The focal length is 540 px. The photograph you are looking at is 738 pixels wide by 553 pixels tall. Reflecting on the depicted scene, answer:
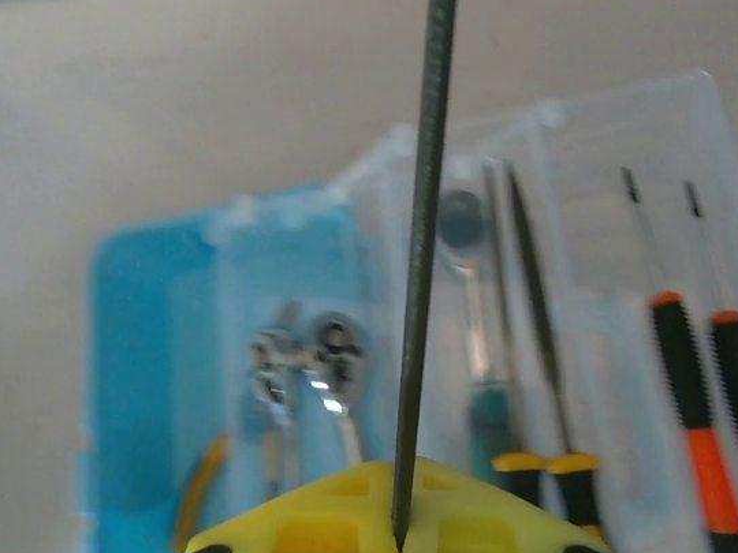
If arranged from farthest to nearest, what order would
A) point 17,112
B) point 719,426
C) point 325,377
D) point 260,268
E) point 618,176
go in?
point 17,112, point 260,268, point 618,176, point 325,377, point 719,426

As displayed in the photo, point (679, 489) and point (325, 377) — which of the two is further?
point (679, 489)

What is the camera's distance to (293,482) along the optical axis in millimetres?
226

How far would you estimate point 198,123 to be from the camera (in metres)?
0.395

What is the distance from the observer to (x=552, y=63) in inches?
13.34

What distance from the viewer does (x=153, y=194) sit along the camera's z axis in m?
0.389

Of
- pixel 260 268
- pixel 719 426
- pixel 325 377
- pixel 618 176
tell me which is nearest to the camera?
pixel 719 426

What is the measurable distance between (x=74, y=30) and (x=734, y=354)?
19.96 inches

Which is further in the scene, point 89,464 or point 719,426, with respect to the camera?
point 89,464

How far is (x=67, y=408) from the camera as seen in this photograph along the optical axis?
0.363 m

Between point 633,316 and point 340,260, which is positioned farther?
point 340,260

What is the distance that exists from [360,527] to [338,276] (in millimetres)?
270

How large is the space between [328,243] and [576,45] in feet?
0.658

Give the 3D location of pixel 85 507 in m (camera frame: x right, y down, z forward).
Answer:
(-0.140, 0.114, 0.264)

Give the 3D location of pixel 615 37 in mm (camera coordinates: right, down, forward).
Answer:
(154, -150, 333)

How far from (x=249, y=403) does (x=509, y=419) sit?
0.610 feet

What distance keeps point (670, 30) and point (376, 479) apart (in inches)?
14.00

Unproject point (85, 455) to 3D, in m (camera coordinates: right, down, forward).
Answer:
(-0.143, 0.090, 0.271)

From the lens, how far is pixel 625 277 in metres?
0.296

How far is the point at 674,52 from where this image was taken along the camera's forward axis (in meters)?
0.321

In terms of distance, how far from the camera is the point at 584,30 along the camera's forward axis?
33.9cm

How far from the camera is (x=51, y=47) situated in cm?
45.0

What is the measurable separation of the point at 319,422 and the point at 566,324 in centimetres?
11.0
